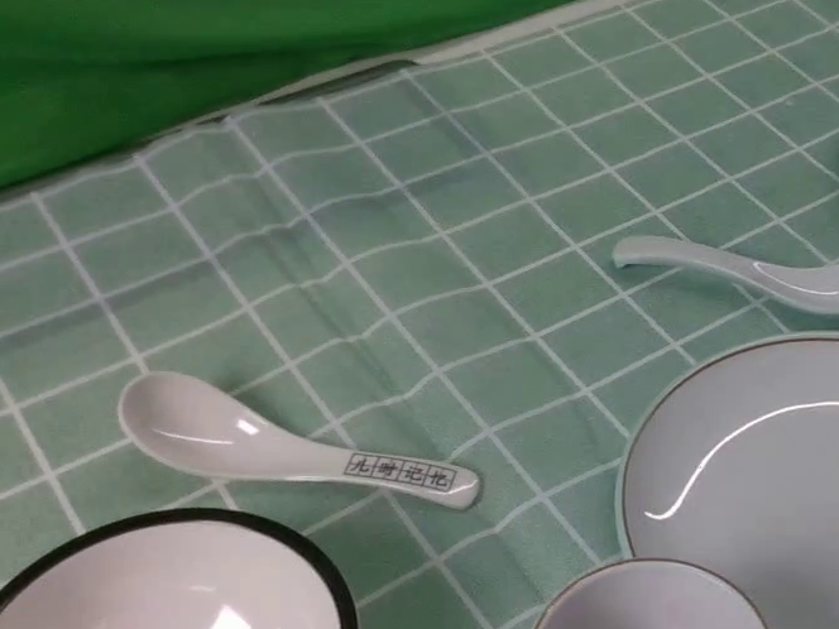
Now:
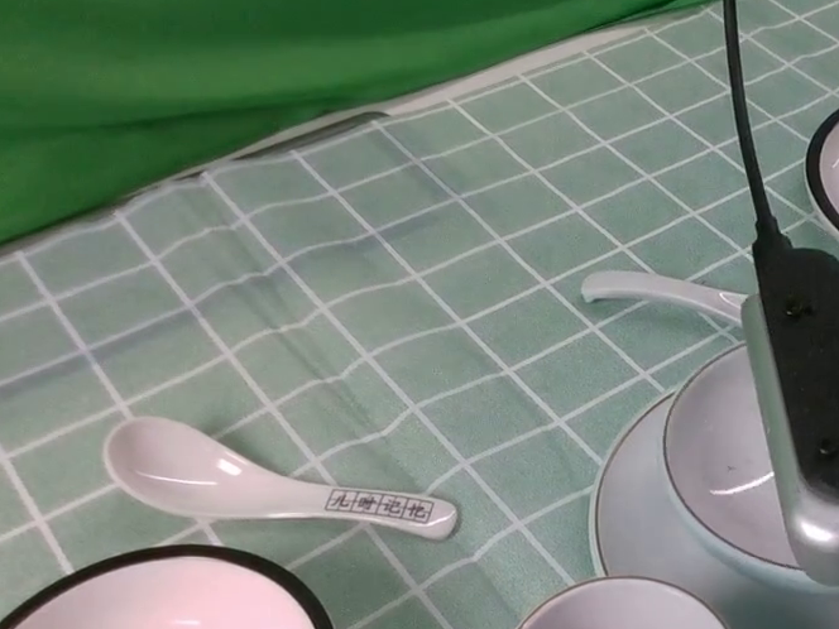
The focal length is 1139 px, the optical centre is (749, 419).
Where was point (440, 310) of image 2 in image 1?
[466, 270]
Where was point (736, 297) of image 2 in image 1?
[771, 267]
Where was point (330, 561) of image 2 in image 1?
[348, 528]
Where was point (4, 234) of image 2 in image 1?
[20, 174]
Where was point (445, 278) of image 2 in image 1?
[472, 237]
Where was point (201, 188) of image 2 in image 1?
[224, 134]
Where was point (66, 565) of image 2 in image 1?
[77, 523]
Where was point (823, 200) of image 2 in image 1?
out of view
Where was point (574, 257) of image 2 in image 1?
[606, 219]
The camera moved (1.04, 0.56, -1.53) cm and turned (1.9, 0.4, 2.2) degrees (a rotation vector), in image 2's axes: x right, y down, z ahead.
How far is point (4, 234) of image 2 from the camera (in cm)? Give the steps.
Match in image 1: (20, 174)
Lens distortion: small
With the camera's turn undone = (20, 174) rotated by (-1.9, -0.4, -2.2) degrees = (5, 240)
Disparity in y = 240 - 234 = 6 px, too small to triangulate
Depth ≈ 54.6 cm
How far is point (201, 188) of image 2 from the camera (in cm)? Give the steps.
Match in image 1: (224, 134)
Lens distortion: small
With the camera's turn undone = (224, 134) rotated by (-1.9, -0.4, -2.2) degrees = (208, 193)
Disparity in x = 208 - 201 = 7 px, too small to triangulate
Depth ≈ 58.2 cm
